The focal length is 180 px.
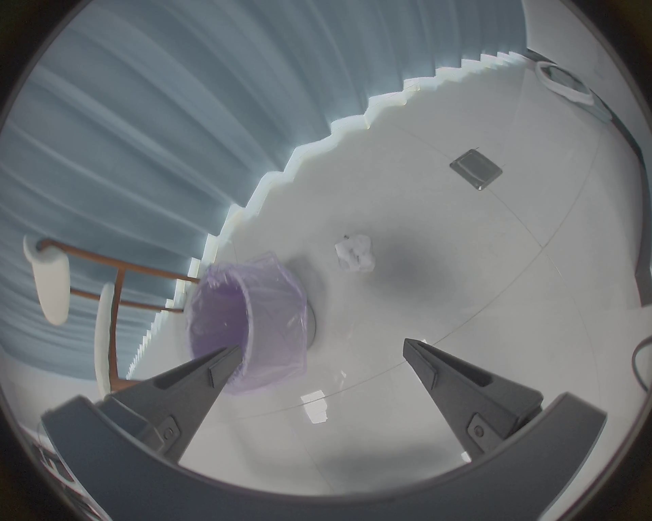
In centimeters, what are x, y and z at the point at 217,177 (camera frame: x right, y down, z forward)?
(-39.3, -30.3, 54.1)

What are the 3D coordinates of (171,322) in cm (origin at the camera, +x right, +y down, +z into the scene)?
(-95.8, 38.6, 83.4)

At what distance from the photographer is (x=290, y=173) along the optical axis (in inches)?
26.39

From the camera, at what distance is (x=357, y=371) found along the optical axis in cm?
36.4

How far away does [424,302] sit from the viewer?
13.68 inches

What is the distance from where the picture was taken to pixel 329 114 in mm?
559

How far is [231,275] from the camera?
0.903 feet

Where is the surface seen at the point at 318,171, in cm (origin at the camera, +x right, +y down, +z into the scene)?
(-2.5, -32.8, 60.4)

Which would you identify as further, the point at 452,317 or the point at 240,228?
the point at 240,228

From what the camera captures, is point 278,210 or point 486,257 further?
point 278,210

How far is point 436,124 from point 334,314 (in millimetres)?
699

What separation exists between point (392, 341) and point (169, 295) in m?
1.161

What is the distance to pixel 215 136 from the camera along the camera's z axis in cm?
47.1

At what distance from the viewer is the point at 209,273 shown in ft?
0.967

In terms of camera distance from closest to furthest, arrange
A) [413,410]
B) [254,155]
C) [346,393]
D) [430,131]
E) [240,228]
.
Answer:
[413,410] < [346,393] < [430,131] < [254,155] < [240,228]

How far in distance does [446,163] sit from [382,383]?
23.55 inches

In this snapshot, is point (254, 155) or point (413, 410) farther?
point (254, 155)

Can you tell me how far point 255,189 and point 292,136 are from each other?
0.898ft

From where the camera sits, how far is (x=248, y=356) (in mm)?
224

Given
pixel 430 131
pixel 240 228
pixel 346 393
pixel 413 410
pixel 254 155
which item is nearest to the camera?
pixel 413 410

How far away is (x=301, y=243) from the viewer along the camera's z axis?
542 millimetres

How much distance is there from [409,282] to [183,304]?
1083 mm

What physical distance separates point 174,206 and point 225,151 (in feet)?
0.926
